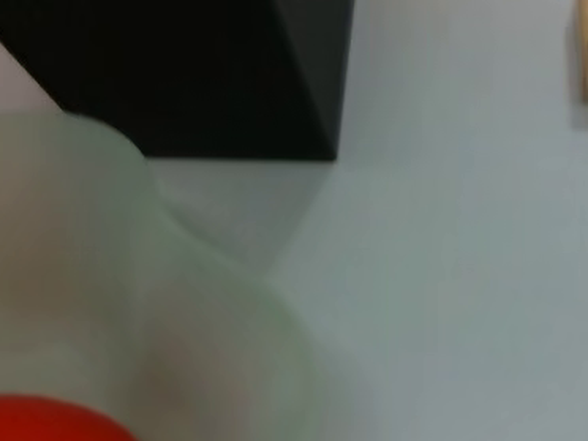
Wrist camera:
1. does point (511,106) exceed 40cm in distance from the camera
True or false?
False.
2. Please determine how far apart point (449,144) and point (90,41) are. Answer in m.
0.105m.
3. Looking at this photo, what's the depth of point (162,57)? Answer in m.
0.234m.
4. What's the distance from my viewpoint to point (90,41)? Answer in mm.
231mm.
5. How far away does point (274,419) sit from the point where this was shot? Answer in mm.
208mm.
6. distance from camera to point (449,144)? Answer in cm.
27.7cm.
